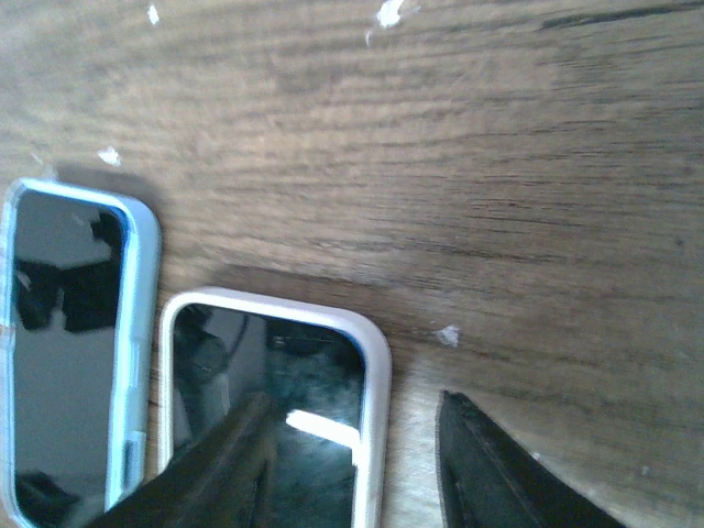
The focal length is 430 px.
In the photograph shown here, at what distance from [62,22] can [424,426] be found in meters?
0.202

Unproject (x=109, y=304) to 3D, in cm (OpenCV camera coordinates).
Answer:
(-8.4, 1.4, 15.0)

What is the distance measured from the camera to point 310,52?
0.401ft

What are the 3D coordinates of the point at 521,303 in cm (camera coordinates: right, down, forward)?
(4.1, 0.9, 10.3)

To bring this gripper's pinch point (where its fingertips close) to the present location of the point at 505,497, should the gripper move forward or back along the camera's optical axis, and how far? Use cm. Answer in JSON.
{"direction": "back", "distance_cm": 3.3}

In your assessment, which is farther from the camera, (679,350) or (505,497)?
(679,350)

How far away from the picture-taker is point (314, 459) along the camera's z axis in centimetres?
11.7

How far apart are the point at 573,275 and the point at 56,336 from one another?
0.592ft

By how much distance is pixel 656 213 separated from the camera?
9.0 centimetres

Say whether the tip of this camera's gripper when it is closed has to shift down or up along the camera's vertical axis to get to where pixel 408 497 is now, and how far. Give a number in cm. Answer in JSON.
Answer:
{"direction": "down", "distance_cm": 3.1}

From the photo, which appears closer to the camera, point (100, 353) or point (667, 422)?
point (667, 422)

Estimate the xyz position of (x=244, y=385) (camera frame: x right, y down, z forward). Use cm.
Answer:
(-3.1, 3.6, 12.6)

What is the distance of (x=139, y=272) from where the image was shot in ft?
0.476

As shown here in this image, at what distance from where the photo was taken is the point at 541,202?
0.326ft

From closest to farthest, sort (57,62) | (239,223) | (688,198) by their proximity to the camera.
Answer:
(688,198) → (239,223) → (57,62)

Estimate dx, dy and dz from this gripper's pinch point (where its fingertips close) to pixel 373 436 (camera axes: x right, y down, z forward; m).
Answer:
(0.005, 0.010, 0.015)

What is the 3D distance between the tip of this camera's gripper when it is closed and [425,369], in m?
0.028

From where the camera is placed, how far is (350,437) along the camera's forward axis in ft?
0.367

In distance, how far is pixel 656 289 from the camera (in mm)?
91

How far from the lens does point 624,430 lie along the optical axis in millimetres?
95

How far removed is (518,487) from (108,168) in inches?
6.72

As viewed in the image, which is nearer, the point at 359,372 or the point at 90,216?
the point at 359,372

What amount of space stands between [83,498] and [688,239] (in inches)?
8.48

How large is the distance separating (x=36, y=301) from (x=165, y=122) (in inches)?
3.56

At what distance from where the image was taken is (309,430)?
11.7cm

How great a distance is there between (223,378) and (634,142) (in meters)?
0.122

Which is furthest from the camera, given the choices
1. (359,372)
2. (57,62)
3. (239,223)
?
(57,62)
